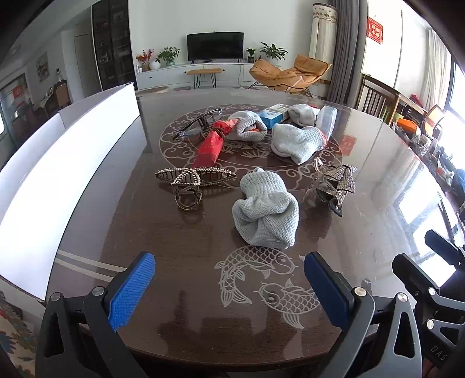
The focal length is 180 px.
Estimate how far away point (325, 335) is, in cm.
11.0
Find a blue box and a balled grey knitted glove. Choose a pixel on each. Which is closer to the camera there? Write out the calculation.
Blue box: pixel (273, 116), depth ≈ 32.1 cm
Balled grey knitted glove: pixel (266, 209), depth ≈ 14.6 cm
Comparison: 14.6 < 32.1
Closer to the camera: balled grey knitted glove
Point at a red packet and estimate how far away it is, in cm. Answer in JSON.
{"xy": [211, 145], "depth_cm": 23.8}
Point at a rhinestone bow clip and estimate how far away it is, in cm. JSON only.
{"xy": [334, 183], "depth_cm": 17.9}
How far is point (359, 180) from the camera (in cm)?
24.6
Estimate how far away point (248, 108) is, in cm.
42.3
